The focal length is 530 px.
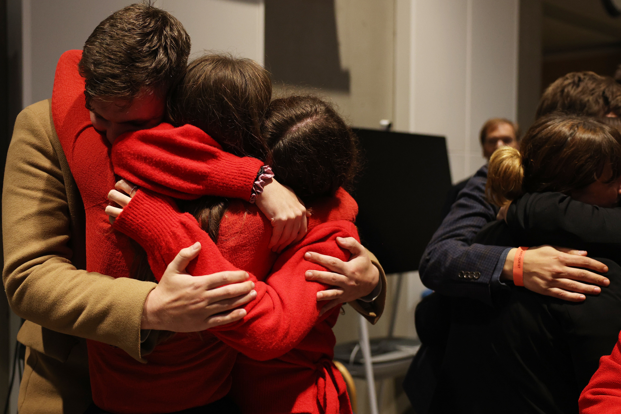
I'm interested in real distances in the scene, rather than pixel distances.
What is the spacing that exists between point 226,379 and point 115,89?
1.95 ft

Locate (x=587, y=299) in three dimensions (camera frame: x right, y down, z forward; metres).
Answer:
(0.60, 0.20, 1.16)

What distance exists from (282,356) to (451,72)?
2.96m

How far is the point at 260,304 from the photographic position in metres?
0.97

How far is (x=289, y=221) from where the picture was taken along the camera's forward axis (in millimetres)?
1009

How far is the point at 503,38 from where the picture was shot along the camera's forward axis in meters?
3.96

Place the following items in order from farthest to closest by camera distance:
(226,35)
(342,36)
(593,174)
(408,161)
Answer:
(342,36) > (408,161) > (226,35) > (593,174)

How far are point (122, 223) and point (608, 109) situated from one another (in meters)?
1.39

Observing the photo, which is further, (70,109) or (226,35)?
(226,35)

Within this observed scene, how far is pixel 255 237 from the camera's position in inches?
40.1

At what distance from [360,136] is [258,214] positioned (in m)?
1.51

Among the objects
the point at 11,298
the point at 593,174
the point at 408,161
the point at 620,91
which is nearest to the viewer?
the point at 11,298

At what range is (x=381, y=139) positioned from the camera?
2569mm

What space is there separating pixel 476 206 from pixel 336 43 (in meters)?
1.89

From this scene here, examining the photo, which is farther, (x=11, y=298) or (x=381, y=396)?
(x=381, y=396)

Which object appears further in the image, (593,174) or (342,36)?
(342,36)

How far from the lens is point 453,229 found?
5.21 feet

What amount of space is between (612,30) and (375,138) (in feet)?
14.2

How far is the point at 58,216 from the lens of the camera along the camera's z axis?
1.08m

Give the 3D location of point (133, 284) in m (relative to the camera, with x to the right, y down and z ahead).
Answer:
(-0.33, 0.14, 0.98)

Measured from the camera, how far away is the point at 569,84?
165cm

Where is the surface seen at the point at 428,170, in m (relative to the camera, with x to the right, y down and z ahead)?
(0.62, -0.19, 2.82)

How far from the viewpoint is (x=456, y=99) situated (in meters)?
3.64
